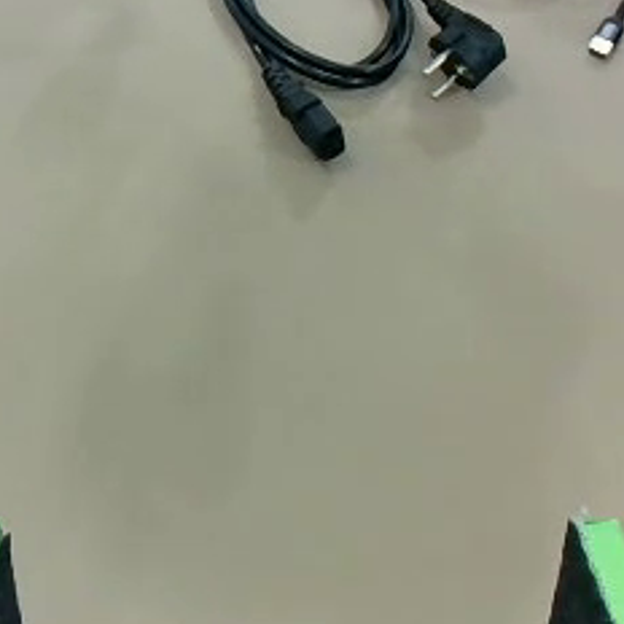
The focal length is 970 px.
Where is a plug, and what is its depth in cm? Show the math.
Pixel: (469, 47)
Endpoints: (429, 47), (504, 56)
Span in the image = sqrt((504 - 429)^2 + (56 - 47)^2) = 76 px
Actual span ≈ 4.1 cm
Depth = focal length * actual span / span in the image = 970 * 4.1 / 76 = 52.3 cm
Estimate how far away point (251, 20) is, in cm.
51.3
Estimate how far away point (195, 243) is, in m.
0.458
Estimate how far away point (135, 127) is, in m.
0.487
